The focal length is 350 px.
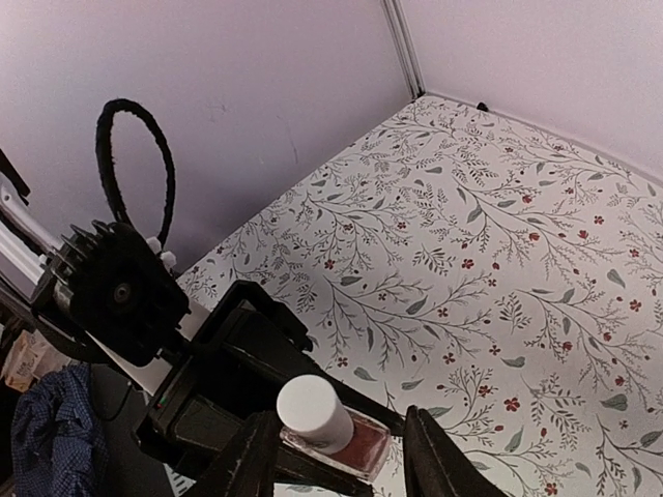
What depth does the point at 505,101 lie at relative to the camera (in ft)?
2.041

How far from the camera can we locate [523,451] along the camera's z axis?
282 millimetres

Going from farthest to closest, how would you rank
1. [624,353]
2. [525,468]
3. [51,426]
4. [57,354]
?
[57,354]
[51,426]
[624,353]
[525,468]

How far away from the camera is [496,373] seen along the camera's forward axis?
34.7cm

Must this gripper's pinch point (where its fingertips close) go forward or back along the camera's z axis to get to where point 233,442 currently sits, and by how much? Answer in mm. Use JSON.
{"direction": "back", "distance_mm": 20}

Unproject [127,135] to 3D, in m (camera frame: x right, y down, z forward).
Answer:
(-0.369, -0.201, 0.542)

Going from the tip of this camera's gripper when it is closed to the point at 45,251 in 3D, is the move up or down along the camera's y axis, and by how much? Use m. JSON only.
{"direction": "up", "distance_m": 0.049}

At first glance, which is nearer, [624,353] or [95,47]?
[624,353]

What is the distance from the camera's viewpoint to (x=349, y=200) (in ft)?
2.047

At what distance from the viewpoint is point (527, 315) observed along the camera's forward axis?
1.227ft

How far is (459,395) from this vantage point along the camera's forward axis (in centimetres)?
35.0

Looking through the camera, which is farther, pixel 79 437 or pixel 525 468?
pixel 79 437

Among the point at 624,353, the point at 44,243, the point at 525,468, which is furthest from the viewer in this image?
the point at 624,353

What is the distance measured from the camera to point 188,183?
655mm

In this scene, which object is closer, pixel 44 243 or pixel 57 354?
pixel 44 243

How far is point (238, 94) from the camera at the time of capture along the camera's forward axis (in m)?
0.622

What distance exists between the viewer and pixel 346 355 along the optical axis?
435mm

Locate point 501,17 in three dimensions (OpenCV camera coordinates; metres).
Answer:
(0.297, -0.404, 0.481)

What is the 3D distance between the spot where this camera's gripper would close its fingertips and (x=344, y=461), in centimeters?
1.8

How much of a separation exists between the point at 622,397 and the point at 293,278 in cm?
48.3

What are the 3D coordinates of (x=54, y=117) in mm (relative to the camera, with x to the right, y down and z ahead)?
(-478, -222, 447)

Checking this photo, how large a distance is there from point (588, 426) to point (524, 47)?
585mm

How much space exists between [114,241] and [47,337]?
0.127 m

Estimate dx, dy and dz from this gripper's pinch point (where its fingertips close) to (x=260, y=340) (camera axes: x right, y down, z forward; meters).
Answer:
(-0.031, -0.014, 0.048)

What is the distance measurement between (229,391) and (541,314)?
1.213 feet

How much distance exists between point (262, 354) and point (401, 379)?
0.971 ft

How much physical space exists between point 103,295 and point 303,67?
2.245 ft
